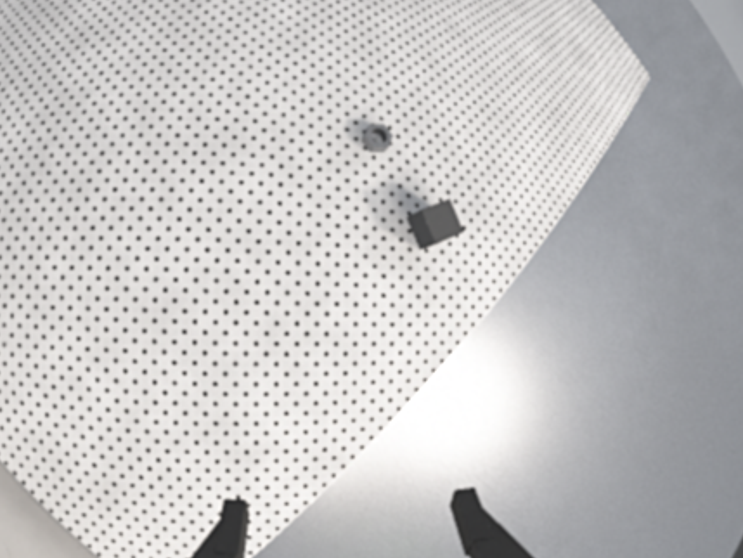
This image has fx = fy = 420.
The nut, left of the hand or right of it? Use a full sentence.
The nut is positioned to the gripper's right.
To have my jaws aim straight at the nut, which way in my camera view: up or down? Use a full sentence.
As shown by the wrist cam, the gripper reaches the nut in aim by moving up.
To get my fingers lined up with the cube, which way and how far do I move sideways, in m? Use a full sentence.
Laterally, the cube lies away from the gripper tips by 0.101 m to the right.
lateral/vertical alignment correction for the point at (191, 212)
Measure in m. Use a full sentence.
In its own frame, the gripper should go toward the point at (191, 212) by 0.118 m to the left and 0.034 m up.
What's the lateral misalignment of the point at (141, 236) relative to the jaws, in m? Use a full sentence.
Measured left/right from the fingertips, the point at (141, 236) sits 0.162 m to the left.
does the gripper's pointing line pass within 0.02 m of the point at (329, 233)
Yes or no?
yes
